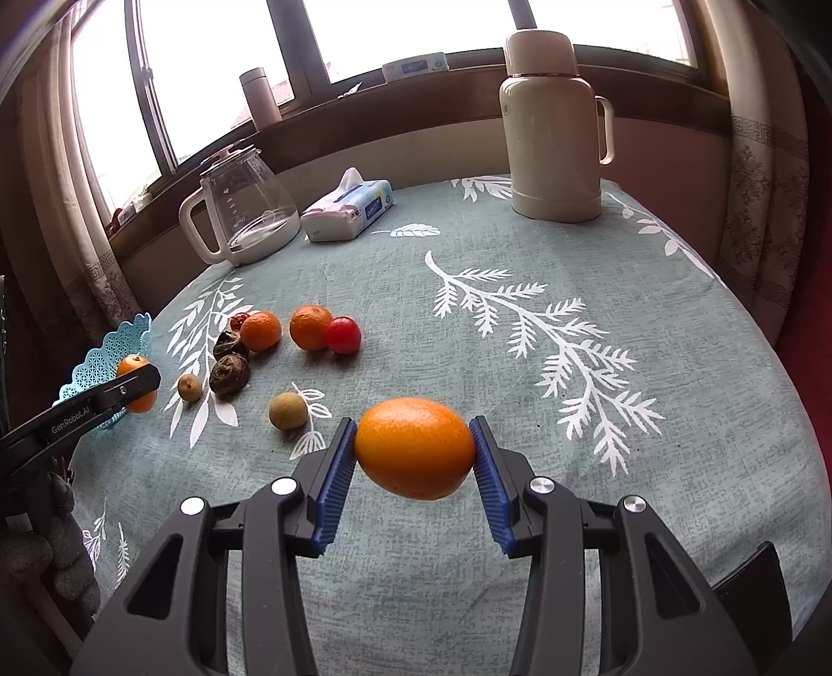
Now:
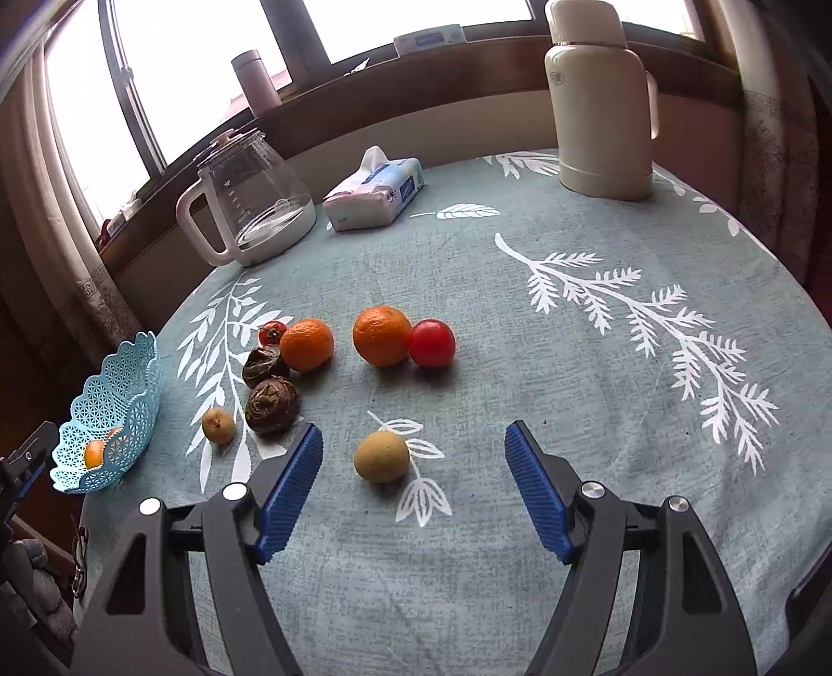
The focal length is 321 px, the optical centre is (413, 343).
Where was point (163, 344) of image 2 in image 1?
[157, 326]
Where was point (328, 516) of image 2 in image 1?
[248, 453]
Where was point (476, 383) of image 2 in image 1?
[370, 367]
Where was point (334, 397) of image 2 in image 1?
[272, 371]
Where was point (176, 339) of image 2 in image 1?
[168, 322]
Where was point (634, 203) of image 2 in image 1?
[572, 225]
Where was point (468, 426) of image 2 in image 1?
[353, 397]
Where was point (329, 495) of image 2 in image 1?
[252, 438]
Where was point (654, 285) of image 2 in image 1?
[553, 298]
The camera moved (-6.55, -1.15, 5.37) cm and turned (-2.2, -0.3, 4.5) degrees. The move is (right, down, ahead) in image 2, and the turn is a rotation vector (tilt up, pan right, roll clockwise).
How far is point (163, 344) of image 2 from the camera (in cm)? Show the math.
Same point in image 1: (157, 326)
Lens distortion: too large to triangulate
Depth ≈ 34.2 cm
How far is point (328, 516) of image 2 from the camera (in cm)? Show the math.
Same point in image 1: (248, 453)
Lens distortion: too large to triangulate
Depth ≈ 14.6 cm
